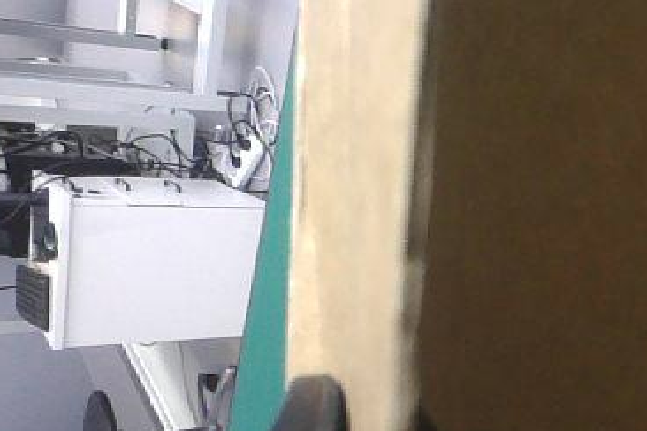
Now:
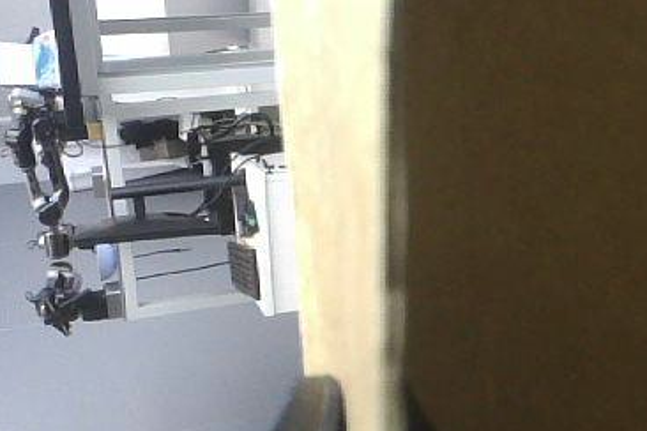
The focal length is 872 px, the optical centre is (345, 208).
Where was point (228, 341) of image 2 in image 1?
[3, 372]
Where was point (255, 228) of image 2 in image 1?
[53, 253]
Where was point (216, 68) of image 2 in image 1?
[24, 76]
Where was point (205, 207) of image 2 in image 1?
out of view
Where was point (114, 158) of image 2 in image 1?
out of view
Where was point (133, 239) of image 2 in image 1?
out of view
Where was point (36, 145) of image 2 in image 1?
out of view
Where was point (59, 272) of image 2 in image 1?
out of view
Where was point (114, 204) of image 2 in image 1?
out of view
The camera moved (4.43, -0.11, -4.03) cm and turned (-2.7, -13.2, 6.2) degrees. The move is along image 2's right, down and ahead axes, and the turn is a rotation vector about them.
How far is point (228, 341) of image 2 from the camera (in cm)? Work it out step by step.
Same point in image 1: (3, 372)
Lens distortion: small
With the camera's turn undone = (3, 372) rotated by (2.7, 13.2, -6.2) degrees = (236, 345)
Shift in x = 236 − 228 = 8 px, too small to triangulate
Depth ≈ 324.6 cm
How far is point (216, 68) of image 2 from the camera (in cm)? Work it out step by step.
Same point in image 1: (24, 76)
Lens distortion: small
With the camera's turn undone = (24, 76) rotated by (2.7, 13.2, -6.2) degrees = (222, 66)
Shift in x = 222 − 216 = 6 px, too small to triangulate
Depth ≈ 283.8 cm
